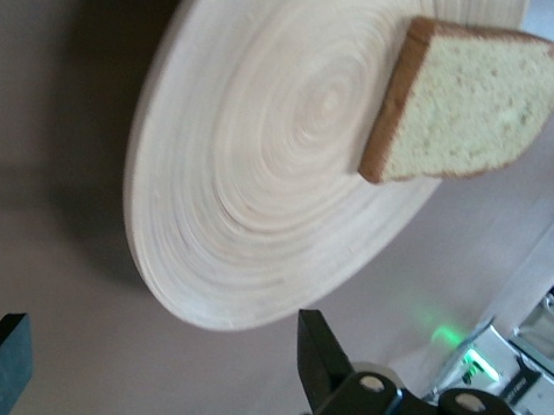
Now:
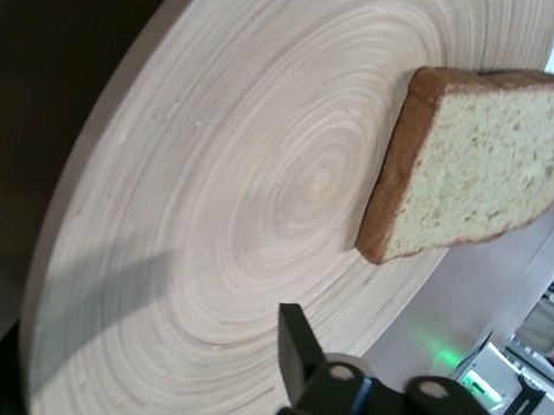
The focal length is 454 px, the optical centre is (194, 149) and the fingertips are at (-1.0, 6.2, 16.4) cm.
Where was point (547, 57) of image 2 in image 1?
[521, 18]
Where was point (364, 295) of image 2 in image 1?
[363, 217]
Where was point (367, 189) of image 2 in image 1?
[370, 120]
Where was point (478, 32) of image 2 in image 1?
out of view
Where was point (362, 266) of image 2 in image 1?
[362, 191]
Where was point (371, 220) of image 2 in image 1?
[372, 146]
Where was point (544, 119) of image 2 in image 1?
[517, 68]
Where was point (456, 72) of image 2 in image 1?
[445, 22]
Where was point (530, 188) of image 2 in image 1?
[506, 132]
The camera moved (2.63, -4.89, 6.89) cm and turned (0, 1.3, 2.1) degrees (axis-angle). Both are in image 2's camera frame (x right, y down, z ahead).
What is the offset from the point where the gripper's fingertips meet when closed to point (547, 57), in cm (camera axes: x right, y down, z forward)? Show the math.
Match in image 1: (521, 18)
Lens distortion: small
Corrected for the turn = (521, 18) rotated by (0, -1.3, -2.1) degrees = (501, 9)
Shift in y = 9 - 57 = -48 px
Pixels from centre = 9 - 149 = -140 px
Depth = (focal length * move down - pixels from centre * move ahead) / shift = (454 * (-4.89) - (-140) * 6.89) / (-48) = (-2220.06 - (-964.6)) / (-48) = -1255.46 / (-48) = 26.2 cm
Right of the camera: about 20.6 cm
Down from the camera: about -5.4 cm
Offset = (right, down, depth) - fingertips = (20.6, -5.4, 26.2) - (-1.0, 6.2, 16.4) = (21.6, -11.6, 9.8) cm
Between the fingers? no
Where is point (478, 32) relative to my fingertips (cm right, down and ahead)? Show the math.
Match in image 1: out of view, so can't triangulate
Estimated depth: about 20.4 cm
Right of the camera: about 12.9 cm
Down from the camera: about -5.4 cm
Offset = (right, down, depth) - fingertips = (12.9, -5.4, 20.4) - (-1.0, 6.2, 16.4) = (13.9, -11.6, 4.0) cm
Between the fingers? no
